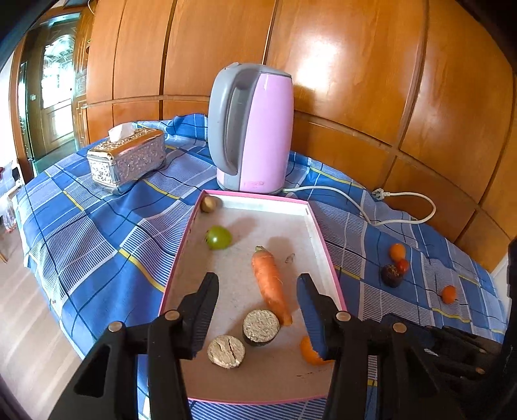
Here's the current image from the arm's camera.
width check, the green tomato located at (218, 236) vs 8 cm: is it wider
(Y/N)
N
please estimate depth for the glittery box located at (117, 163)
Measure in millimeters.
300 mm
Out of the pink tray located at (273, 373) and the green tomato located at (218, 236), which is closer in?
the pink tray
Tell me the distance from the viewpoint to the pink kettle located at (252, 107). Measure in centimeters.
26.5 cm
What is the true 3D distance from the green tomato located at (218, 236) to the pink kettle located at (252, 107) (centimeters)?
20.1 cm
